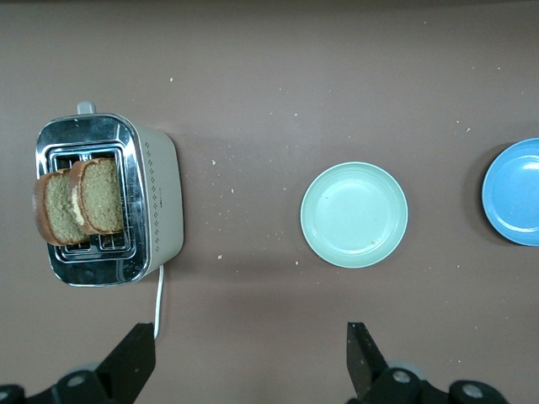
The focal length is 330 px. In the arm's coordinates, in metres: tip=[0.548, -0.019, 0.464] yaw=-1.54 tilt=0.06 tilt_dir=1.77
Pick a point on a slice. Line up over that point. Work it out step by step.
Slice: at (59, 229)
Spot straight below the gripper: (280, 213)
Offset right in the picture ~ -0.292 m
Offset up in the picture ~ 0.008 m, ignoring height (the point only appears below the landing spot because of the viewpoint)
Picture right, in the arm's axes = (cos(yaw), sin(yaw)) = (cos(-1.54), sin(-1.54)) = (0.031, -1.000)
Picture up, in the arm's axes = (-sin(yaw), cos(yaw)) = (1.000, 0.031)
Move = offset right * picture right + offset up * picture up = -0.292 * (0.031, -1.000) + 0.008 * (1.000, 0.031) = (-0.001, 0.292) m
New position = tip + move = (0.548, -0.019) + (-0.001, 0.292) = (0.547, 0.273) m
Length of the move = sqrt((-0.001)**2 + 0.292**2) = 0.292 m
Lined up already (within 0.02 m)? 0.292 >= 0.02, so no
